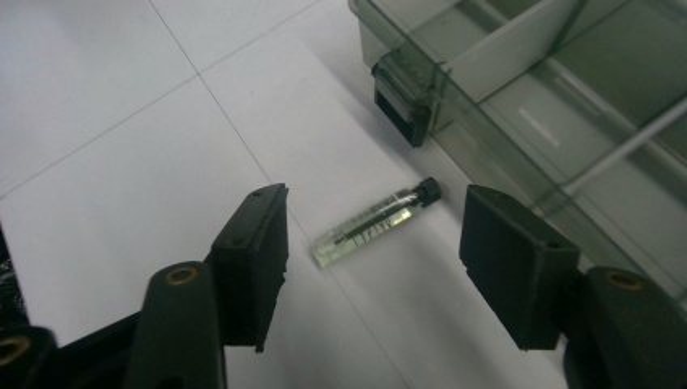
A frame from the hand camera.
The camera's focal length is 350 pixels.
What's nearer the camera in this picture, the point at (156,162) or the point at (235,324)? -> The point at (235,324).
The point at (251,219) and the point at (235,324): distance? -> Approximately 2.3 cm.
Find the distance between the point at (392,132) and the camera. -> Approximately 14.6 cm.
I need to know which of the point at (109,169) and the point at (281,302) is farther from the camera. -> The point at (109,169).
